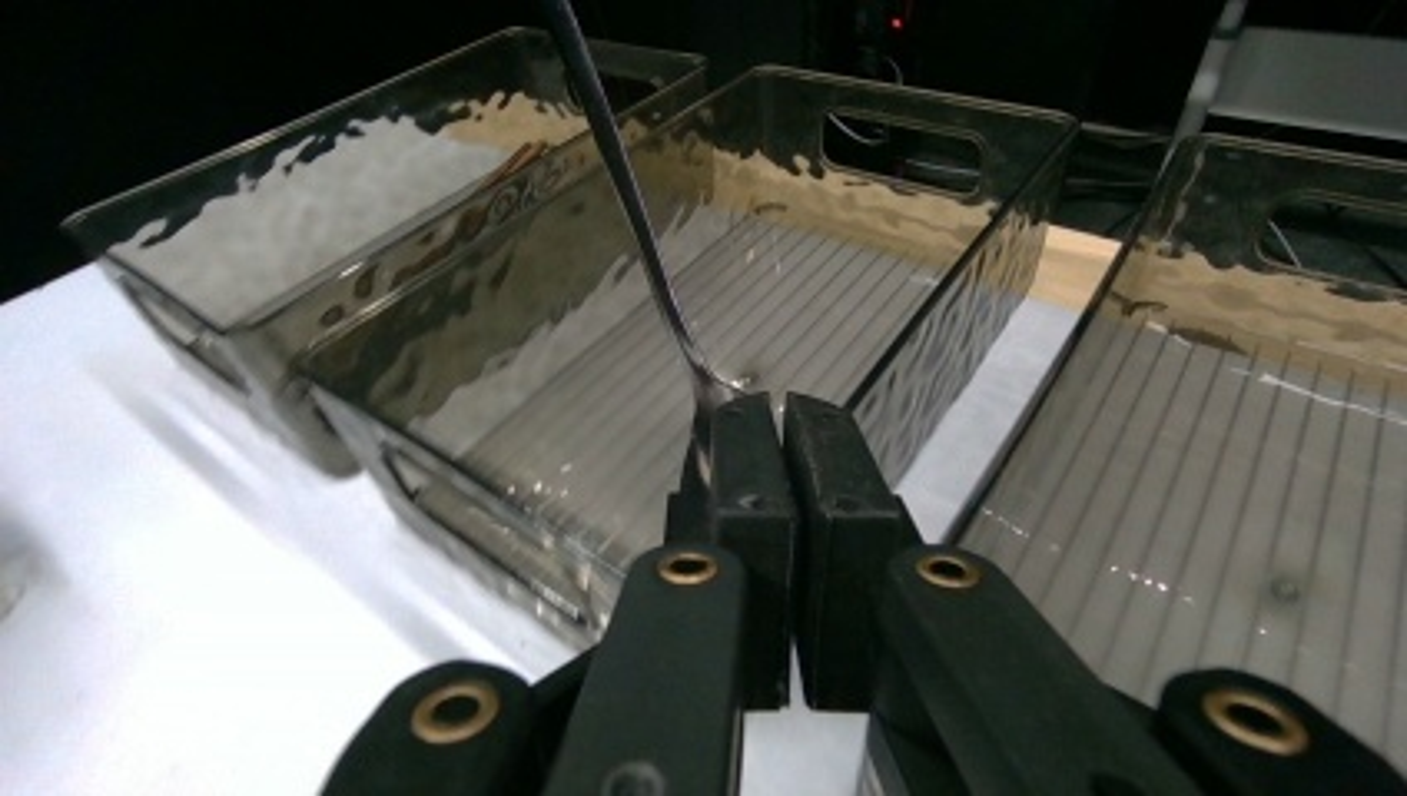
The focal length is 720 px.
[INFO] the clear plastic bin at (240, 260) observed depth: 36.2 cm
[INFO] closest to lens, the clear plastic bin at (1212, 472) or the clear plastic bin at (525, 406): the clear plastic bin at (1212, 472)
